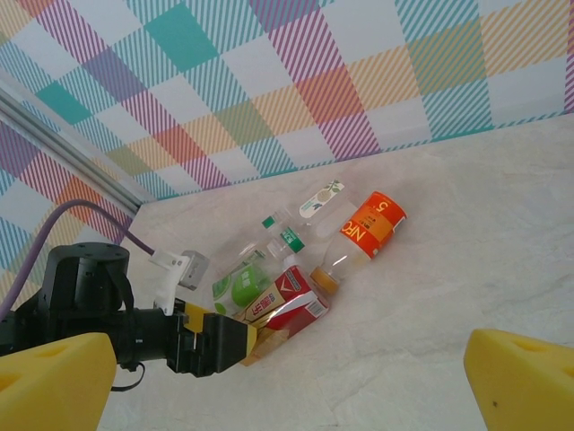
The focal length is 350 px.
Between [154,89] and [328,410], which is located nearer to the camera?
[328,410]

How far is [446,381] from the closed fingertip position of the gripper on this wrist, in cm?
34.9

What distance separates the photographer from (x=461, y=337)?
15.08 inches

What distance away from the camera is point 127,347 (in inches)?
14.09

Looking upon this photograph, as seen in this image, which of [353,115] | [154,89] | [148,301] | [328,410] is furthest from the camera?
[148,301]

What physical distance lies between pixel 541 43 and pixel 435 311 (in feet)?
1.169

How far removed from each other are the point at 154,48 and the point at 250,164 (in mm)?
279

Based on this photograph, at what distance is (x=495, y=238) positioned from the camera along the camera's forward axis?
428mm

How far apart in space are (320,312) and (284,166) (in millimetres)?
352

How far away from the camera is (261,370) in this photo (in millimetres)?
479

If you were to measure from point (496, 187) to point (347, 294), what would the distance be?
245 mm

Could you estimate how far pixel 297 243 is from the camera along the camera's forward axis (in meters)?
0.534

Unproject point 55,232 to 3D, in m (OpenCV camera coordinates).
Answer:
(-0.525, 0.035, 0.806)

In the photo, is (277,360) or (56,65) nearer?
(277,360)

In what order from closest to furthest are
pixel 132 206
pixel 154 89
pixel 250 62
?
1. pixel 250 62
2. pixel 154 89
3. pixel 132 206

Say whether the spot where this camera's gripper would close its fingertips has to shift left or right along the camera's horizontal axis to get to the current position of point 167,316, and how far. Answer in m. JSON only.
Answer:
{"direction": "left", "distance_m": 0.126}

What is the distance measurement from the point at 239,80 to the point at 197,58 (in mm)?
72

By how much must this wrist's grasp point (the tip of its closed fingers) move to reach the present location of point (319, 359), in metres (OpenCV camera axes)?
(0.046, 0.147, 0.355)

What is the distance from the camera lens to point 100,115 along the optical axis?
72.3 cm

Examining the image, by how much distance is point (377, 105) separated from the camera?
558mm

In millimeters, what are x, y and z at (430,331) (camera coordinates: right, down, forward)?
(169, 132, 402)

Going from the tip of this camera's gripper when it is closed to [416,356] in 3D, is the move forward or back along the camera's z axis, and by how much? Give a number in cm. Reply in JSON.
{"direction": "forward", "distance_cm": 30.1}

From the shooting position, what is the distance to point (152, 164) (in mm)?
824

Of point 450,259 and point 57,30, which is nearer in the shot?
point 450,259

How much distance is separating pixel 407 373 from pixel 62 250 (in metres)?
0.377

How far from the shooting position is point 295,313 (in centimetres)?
44.5

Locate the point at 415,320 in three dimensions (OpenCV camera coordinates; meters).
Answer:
(0.158, 0.123, 0.418)
